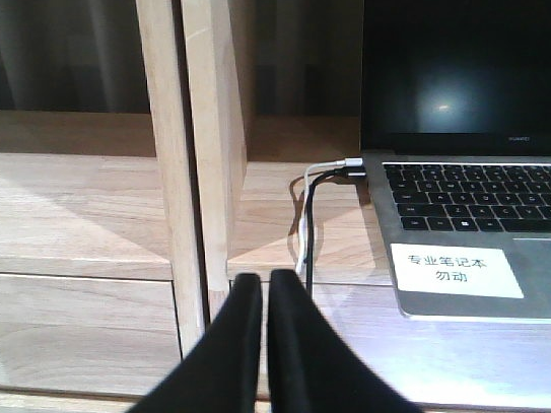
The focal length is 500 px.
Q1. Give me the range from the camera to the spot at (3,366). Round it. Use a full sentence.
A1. As far as I can tell, the spot at (3,366) is 0.45 metres from the camera.

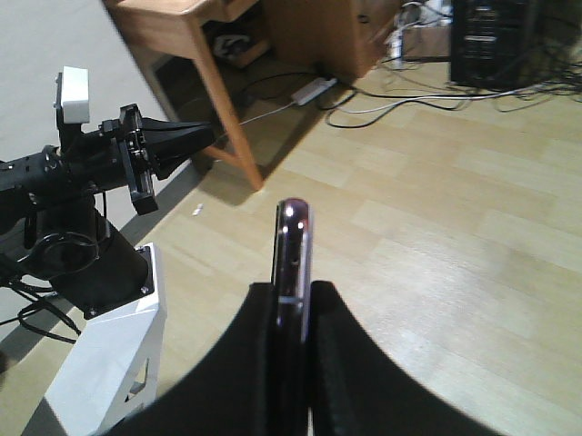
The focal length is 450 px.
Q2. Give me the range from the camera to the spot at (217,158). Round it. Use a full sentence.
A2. As far as I can tell, the spot at (217,158) is 1.79 metres from the camera.

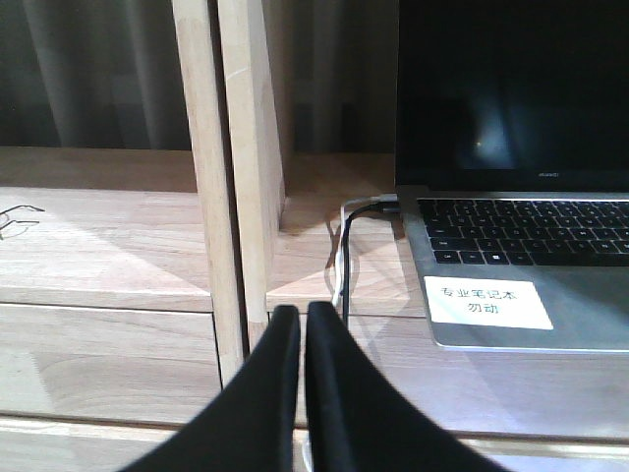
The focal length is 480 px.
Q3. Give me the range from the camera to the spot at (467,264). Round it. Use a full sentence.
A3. As far as I can tell, the spot at (467,264) is 0.39 metres from the camera.

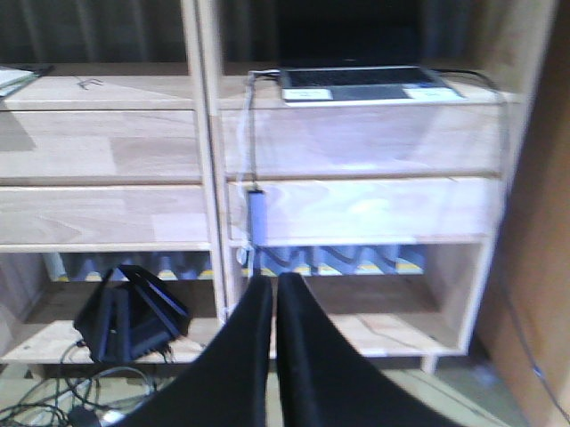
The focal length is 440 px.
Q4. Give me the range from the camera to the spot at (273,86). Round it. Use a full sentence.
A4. As far as I can tell, the spot at (273,86) is 0.86 metres from the camera.

